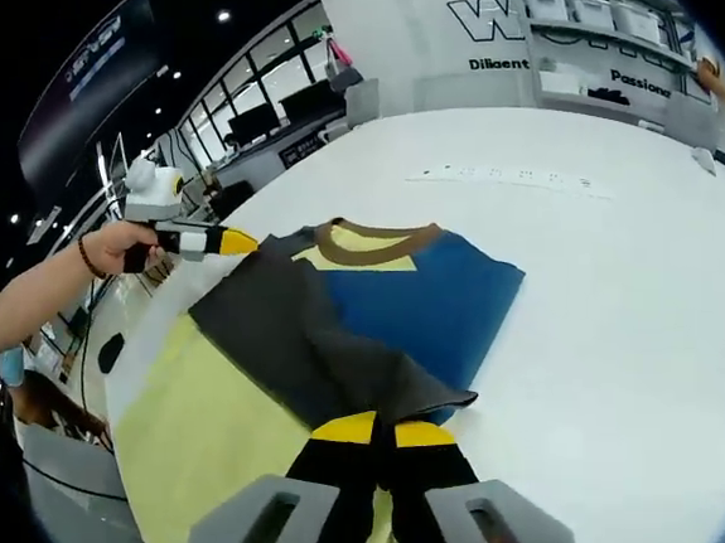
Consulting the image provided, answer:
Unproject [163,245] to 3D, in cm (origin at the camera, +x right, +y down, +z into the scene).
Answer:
(-23.5, -3.7, 24.9)

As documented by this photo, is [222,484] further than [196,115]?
No

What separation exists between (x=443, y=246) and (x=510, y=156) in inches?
9.98

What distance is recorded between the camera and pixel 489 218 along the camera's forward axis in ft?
0.791

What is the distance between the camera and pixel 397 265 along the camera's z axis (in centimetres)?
22.6

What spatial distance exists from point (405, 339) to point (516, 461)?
101 mm

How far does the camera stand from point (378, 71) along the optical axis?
1924 mm

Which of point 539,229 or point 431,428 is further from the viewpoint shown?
point 539,229

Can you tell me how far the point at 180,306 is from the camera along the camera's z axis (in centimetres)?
34.5

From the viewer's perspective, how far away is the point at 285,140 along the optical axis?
75.14 inches

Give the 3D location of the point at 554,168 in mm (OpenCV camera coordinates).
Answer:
(264, -153, 283)

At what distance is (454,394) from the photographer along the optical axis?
0.110m

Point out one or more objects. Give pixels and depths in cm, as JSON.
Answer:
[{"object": "shirt", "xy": [401, 299], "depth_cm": 19.3}, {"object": "yellow template", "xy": [199, 446], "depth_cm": 15.2}]

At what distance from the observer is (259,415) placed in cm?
16.1

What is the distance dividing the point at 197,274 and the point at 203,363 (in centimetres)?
24.4

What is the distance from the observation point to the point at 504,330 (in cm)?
14.9

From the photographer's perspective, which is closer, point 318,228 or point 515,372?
point 515,372

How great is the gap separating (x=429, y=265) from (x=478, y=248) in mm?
47
